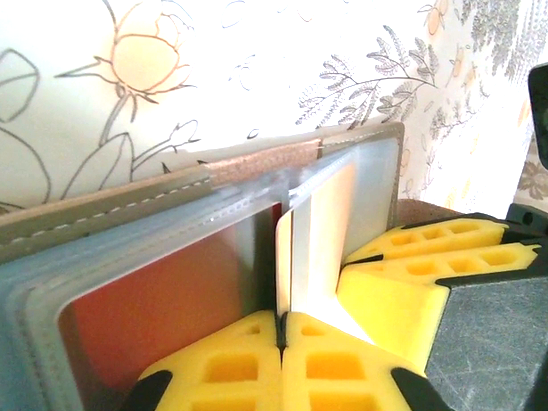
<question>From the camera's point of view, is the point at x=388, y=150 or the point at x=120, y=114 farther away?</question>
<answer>The point at x=388, y=150</answer>
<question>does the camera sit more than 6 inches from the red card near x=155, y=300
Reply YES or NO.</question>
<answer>NO</answer>
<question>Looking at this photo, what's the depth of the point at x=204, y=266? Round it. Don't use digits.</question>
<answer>Three inches</answer>
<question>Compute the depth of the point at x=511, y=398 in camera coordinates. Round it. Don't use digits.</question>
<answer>Four inches</answer>
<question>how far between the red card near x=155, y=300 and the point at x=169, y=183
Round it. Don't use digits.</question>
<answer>One inch</answer>
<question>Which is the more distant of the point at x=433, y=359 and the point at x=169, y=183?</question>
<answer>The point at x=433, y=359</answer>
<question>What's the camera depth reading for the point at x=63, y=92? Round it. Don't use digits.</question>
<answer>Two inches</answer>
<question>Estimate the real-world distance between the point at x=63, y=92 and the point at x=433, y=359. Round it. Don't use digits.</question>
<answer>Five inches</answer>
